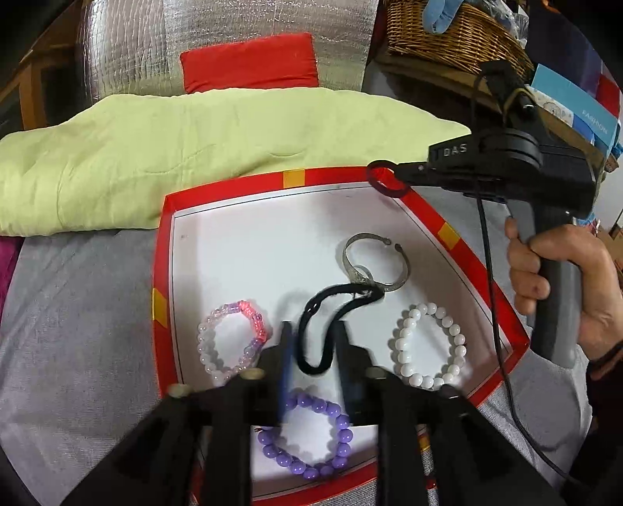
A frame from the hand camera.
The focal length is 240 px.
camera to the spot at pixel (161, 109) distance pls 21.6cm
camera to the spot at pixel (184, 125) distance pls 19.6cm
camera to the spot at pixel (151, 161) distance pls 17.7cm
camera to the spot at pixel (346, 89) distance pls 67.5cm
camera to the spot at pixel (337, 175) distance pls 26.4cm
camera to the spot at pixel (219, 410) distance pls 5.4cm
